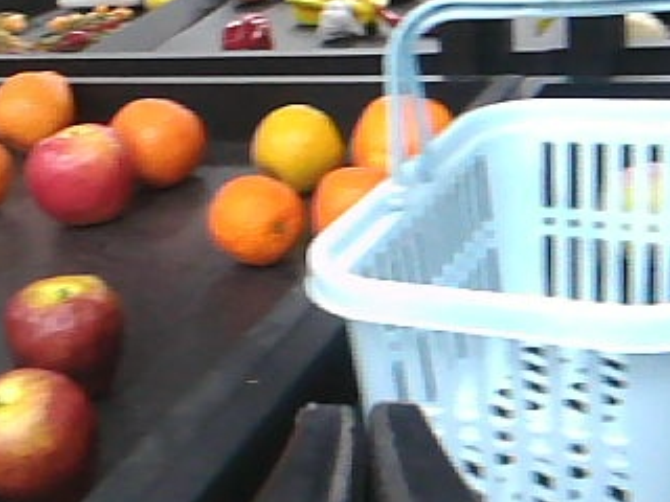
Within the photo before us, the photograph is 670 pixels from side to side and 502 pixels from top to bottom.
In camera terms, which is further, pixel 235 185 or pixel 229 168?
pixel 229 168

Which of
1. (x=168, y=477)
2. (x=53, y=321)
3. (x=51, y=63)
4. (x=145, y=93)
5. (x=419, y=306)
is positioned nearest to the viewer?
(x=419, y=306)

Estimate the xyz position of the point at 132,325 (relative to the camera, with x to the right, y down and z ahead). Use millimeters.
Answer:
(-150, 55, 775)

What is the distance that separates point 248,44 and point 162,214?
20.19 inches

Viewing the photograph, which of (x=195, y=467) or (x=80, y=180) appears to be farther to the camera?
(x=80, y=180)

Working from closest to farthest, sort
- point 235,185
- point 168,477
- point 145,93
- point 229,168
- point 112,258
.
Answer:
point 168,477 → point 235,185 → point 112,258 → point 229,168 → point 145,93

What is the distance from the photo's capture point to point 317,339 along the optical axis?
1.907 ft

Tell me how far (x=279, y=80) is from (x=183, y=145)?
15.9 cm

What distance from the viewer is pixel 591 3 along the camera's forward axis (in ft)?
1.54

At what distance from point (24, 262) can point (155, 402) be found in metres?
0.30

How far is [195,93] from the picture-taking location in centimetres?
116.5

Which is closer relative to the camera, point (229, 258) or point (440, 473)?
point (440, 473)

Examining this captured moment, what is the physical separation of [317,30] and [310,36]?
44mm

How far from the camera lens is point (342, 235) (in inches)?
19.65

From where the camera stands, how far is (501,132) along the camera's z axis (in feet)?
2.13

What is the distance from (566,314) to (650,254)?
0.970 feet

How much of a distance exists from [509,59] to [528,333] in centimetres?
72.3

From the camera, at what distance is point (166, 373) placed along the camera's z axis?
0.70 m

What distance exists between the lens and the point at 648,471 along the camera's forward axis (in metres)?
0.43

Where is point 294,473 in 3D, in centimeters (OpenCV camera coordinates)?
(-0.4, 2.1, 9.9)

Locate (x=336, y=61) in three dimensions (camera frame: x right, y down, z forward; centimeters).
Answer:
(0.1, -22.0, 119.6)

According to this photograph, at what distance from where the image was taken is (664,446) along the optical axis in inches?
16.88

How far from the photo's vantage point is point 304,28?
1.65 meters
